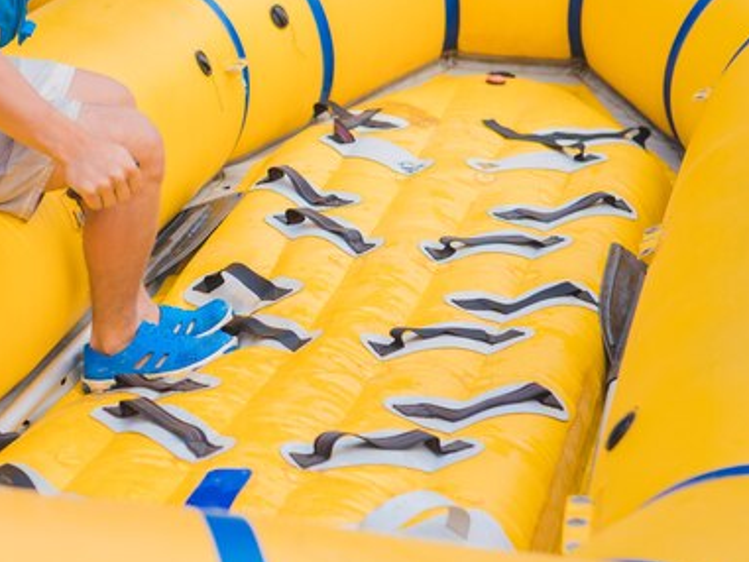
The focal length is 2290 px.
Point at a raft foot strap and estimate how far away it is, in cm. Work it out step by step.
Position in the image: (378, 450)
Edges: (282, 452), (480, 449)
Size in the image = sqrt((480 - 282)^2 + (452 - 449)^2) = 198 px
Physical size: about 31.1 cm
Depth = focal length * physical size / size in the image = 2290 * 31.1 / 198 = 359.7 cm
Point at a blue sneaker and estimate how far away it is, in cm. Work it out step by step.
Position in the image: (154, 356)
Edges: (85, 370), (236, 340)
Size in the image = sqrt((236 - 85)^2 + (370 - 340)^2) = 154 px
Physical size: about 26.8 cm
Depth = focal length * physical size / size in the image = 2290 * 26.8 / 154 = 398.5 cm
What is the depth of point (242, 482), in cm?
352.8
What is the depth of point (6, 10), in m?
3.817
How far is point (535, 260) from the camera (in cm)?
428.6
